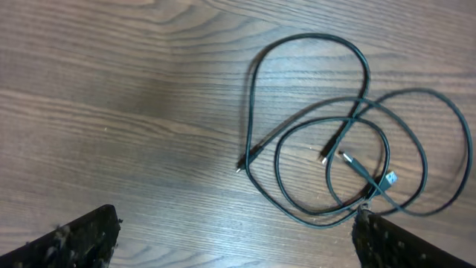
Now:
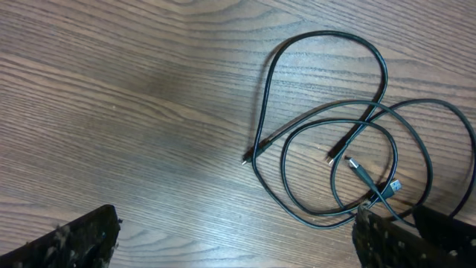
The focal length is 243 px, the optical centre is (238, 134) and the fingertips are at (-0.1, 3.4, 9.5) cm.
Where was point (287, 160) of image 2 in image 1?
[281, 163]
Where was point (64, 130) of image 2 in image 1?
[59, 156]
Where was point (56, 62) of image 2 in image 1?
[46, 91]
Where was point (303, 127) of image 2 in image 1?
[293, 129]
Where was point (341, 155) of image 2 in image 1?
[334, 153]
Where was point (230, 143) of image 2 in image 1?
[223, 152]
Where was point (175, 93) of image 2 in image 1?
[163, 109]
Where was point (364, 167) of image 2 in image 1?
[358, 161]
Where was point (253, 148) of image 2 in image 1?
[245, 155]
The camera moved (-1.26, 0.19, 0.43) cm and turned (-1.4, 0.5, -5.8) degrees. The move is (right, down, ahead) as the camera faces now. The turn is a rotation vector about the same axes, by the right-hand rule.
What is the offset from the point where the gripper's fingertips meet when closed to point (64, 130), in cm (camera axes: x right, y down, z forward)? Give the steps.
In image 1: (59, 156)
Lens distortion: small
Corrected for the turn = (59, 156) rotated by (1.4, -0.5, 5.8) degrees = (55, 132)
Disparity in x = 55 - 64 = -9 px, too small to triangulate
Depth by eye ~ 26.1 cm
Right of the camera ~ -19.0 cm
Down from the camera ~ -0.4 cm
From the fingertips = (right, down, depth) - fingertips = (-19.0, -0.4, 26.1) - (-0.1, 3.4, 9.5) = (-18.9, -3.8, 16.6) cm
Would the fingertips close on that exact spot? no
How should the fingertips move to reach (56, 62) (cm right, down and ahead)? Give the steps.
In image 1: (46, 91)
Lens distortion: small
Corrected for the turn = (46, 91) rotated by (1.4, -0.5, 5.8) degrees = (47, 65)
Disparity in x = 47 - 56 = -9 px, too small to triangulate
Depth by eye ~ 24.4 cm
Right of the camera ~ -18.6 cm
Down from the camera ~ -7.4 cm
From the fingertips = (right, down, depth) - fingertips = (-18.6, -7.4, 24.4) - (-0.1, 3.4, 9.5) = (-18.5, -10.8, 14.9) cm
Would the fingertips close on that exact spot? no
